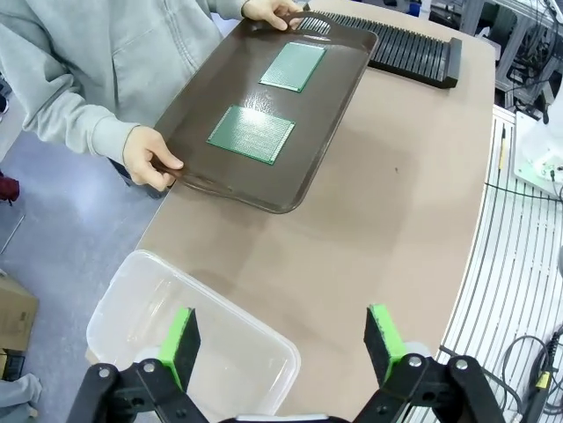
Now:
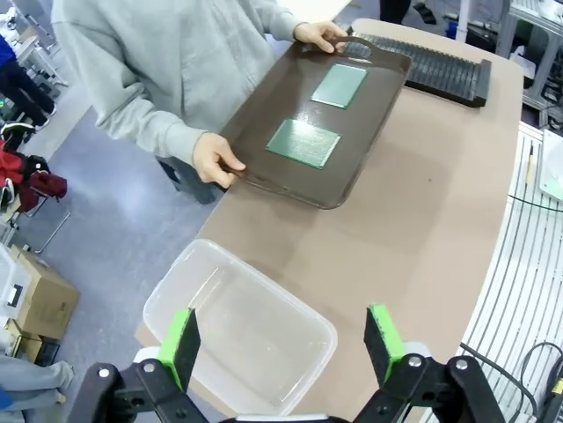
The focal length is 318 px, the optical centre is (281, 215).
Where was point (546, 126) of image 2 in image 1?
[512, 107]
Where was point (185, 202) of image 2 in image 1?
[136, 197]
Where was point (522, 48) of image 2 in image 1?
[487, 29]
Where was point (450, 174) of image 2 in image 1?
[420, 162]
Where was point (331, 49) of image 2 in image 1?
[284, 26]
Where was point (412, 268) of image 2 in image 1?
[380, 270]
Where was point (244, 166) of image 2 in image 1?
[181, 163]
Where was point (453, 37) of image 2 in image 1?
[417, 17]
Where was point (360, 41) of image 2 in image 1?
[317, 17]
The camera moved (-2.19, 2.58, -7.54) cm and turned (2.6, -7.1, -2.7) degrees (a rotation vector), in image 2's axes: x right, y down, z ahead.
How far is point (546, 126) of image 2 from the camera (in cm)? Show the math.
In image 1: (512, 107)
Lens distortion: too large to triangulate
Estimated depth ≈ 145.8 cm
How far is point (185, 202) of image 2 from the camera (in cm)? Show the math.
In image 1: (136, 197)
Lens distortion: too large to triangulate
Estimated depth ≈ 187.2 cm
